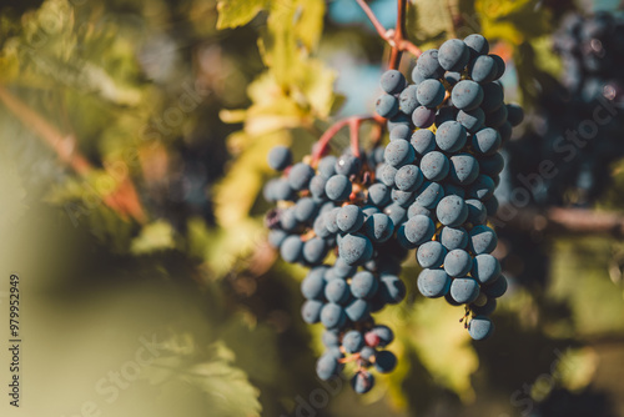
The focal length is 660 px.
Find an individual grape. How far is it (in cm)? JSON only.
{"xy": [416, 231], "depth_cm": 25.7}
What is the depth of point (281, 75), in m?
0.35
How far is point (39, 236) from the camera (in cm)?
35.1
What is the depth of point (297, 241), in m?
0.31
